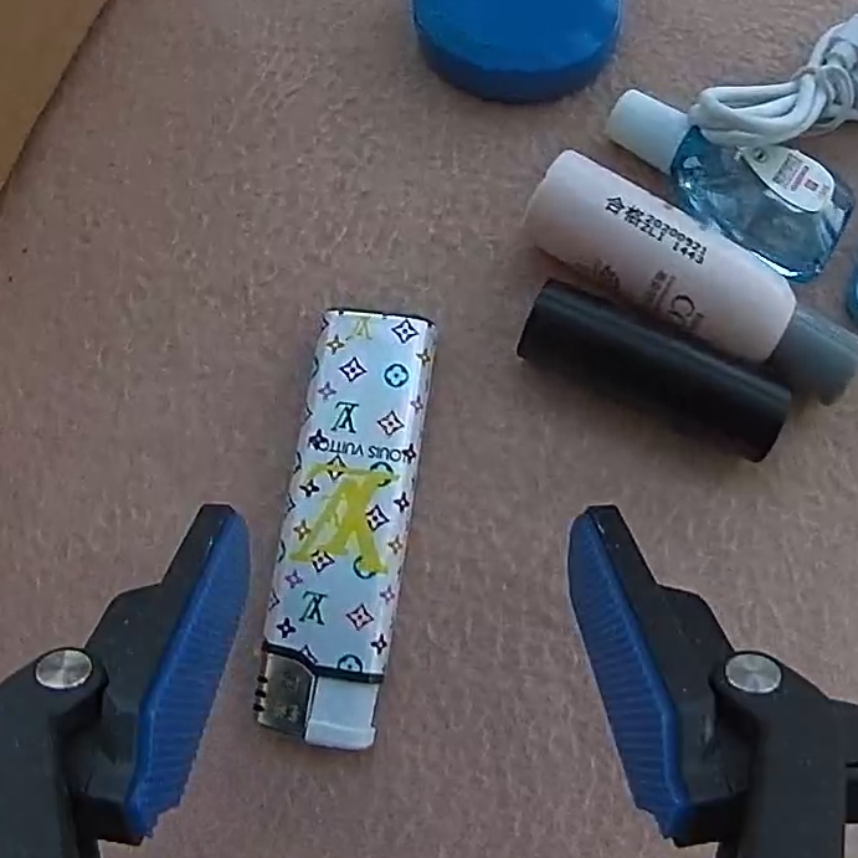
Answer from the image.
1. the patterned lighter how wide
2.2 cm.
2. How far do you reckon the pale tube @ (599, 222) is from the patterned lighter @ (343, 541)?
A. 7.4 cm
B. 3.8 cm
A.
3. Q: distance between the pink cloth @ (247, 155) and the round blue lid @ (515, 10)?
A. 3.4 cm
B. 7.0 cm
B.
